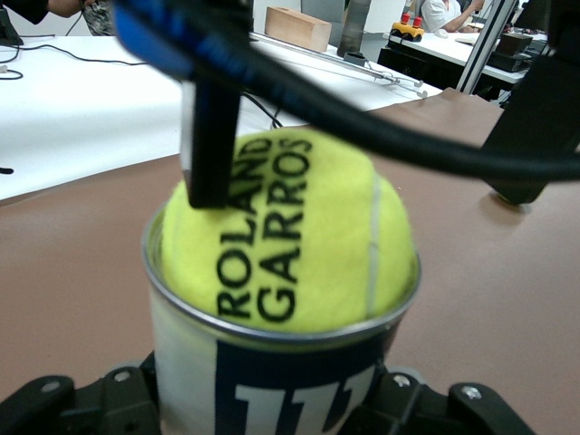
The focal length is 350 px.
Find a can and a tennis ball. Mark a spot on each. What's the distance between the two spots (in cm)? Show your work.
Can: pixel (232, 380), depth ≈ 7.5 cm
Tennis ball: pixel (306, 251), depth ≈ 7.0 cm
Gap across the image ≈ 3.2 cm
Depth gap = 7.5 − 7.0 = 0.5 cm
Distance = √(gap across the image² + depth gap²) = √(3.2² + 0.5²) = 3.2 cm
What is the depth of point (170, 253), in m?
0.08
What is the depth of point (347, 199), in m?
0.07
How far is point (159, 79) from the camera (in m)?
0.76
